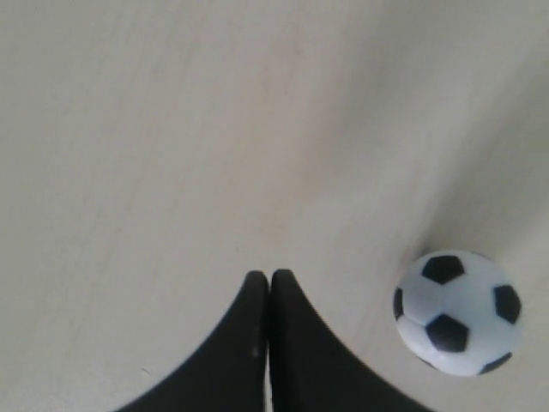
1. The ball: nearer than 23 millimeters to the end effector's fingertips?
no
